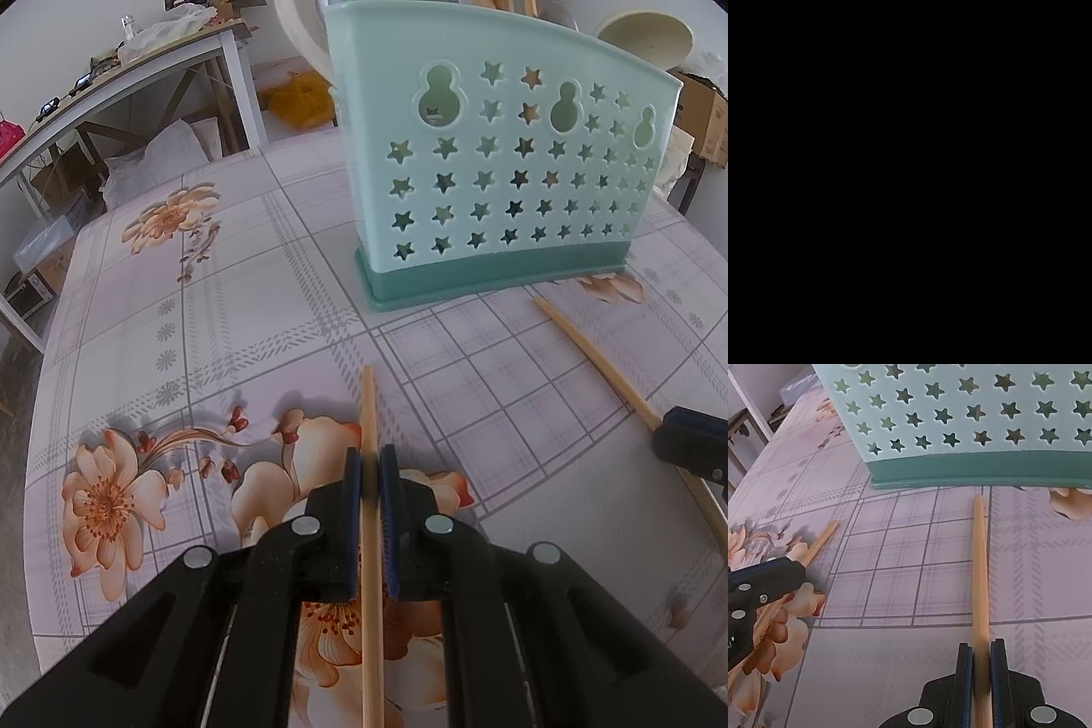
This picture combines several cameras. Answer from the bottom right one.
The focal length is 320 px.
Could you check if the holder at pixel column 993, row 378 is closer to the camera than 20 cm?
Yes
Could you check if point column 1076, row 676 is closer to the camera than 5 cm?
No
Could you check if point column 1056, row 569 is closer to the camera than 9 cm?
No
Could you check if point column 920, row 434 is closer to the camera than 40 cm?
Yes
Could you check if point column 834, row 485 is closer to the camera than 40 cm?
Yes
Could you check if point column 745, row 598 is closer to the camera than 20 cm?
Yes
